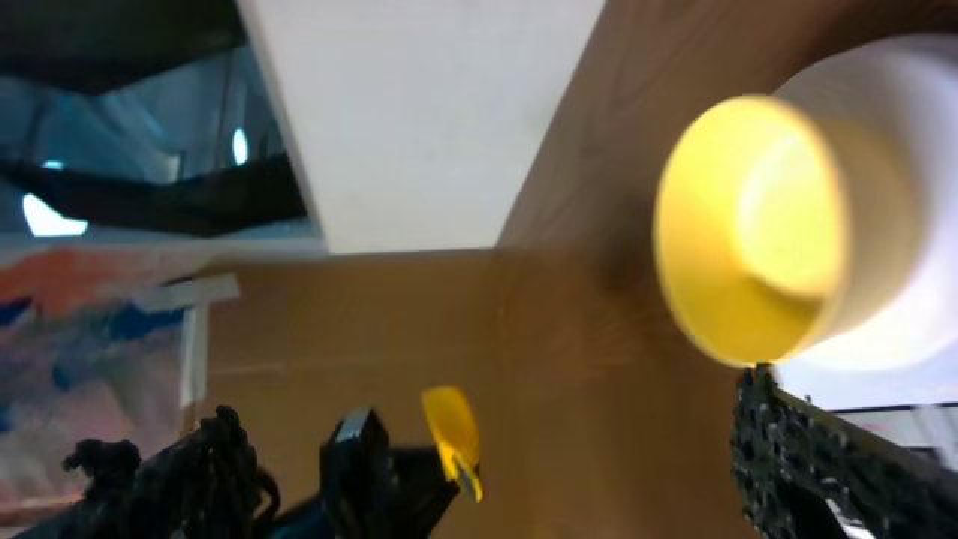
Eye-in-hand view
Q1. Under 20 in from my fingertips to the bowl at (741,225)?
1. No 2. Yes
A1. 2. Yes

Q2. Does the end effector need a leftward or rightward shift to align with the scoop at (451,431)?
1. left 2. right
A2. 1. left

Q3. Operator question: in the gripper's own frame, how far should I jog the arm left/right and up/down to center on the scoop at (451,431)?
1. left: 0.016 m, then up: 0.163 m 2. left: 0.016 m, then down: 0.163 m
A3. 2. left: 0.016 m, then down: 0.163 m

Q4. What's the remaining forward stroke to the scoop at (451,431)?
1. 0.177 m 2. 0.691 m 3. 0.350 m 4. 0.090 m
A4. 1. 0.177 m

